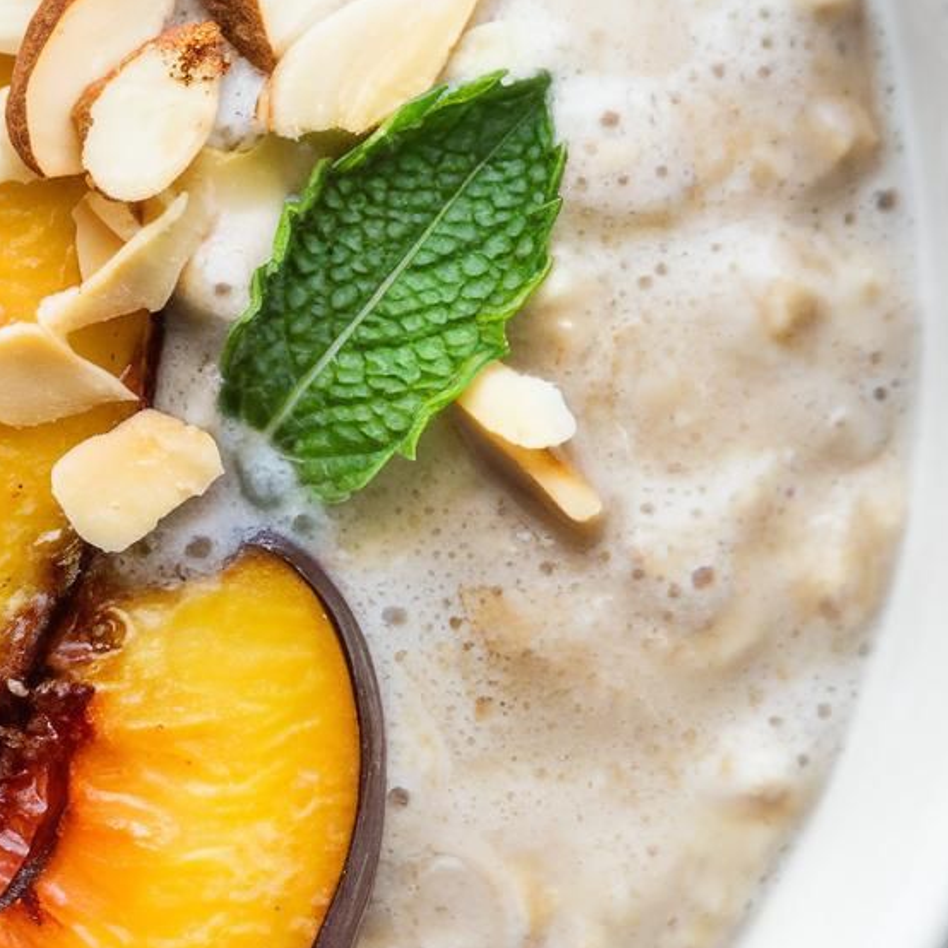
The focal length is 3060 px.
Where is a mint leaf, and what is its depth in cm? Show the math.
Location: (396, 278)
Endpoints: (281, 449), (539, 74)
Apparent span = √((539 - 281)² + (449 - 74)²) = 455 px
True span ≈ 3.4 cm
Depth = focal length × true span / apparent span = 3060 × 3.4 / 455 = 22.9 cm
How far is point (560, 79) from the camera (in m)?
0.234
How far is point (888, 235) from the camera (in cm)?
24.6
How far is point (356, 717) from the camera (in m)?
0.225
